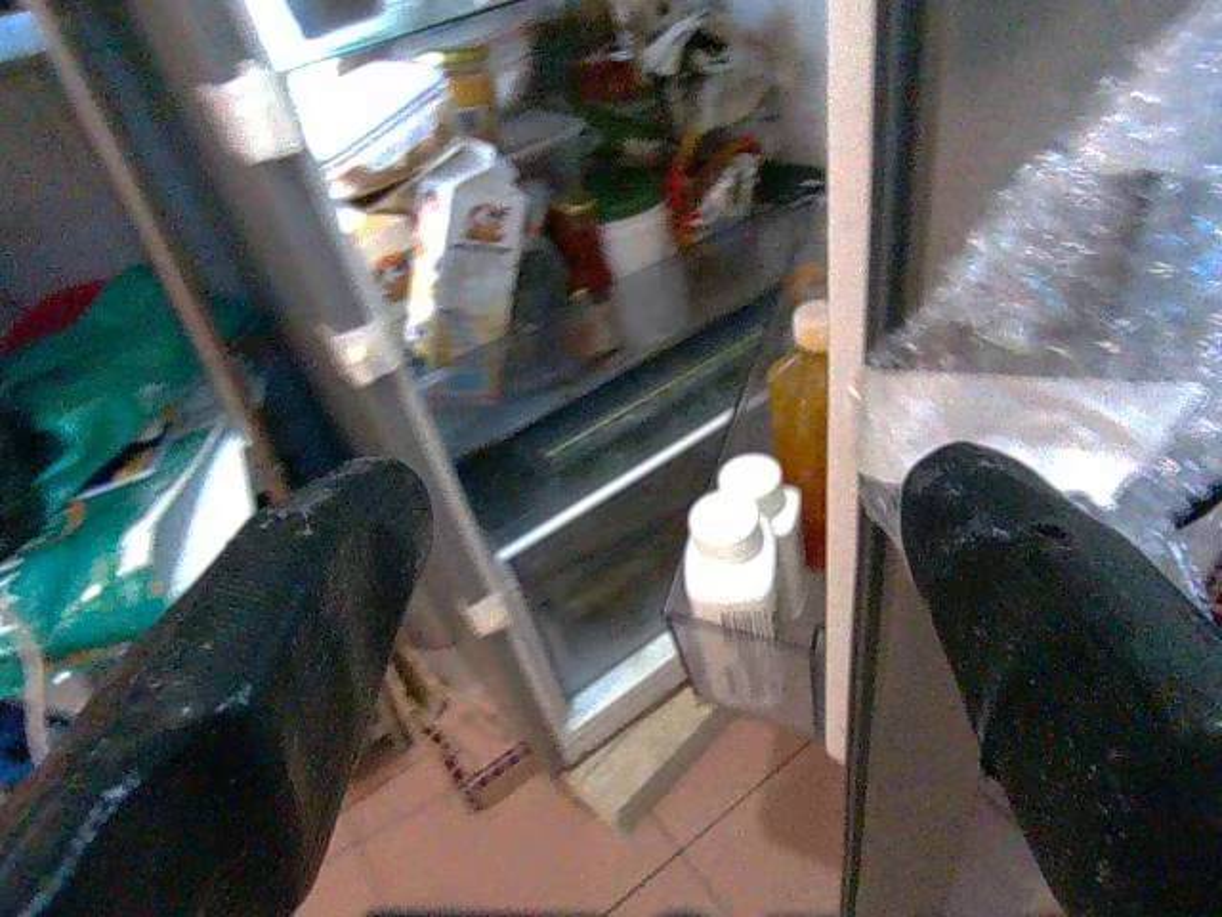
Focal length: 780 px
The z-distance from the camera to the white-capped bottle @ <732, 545> is 0.46 metres.
From the image, the width of the white-capped bottle @ <732, 545> is estimated at 0.05 metres.
Taking its longest dimension, the white-capped bottle @ <732, 545> measures about 0.08 metres.
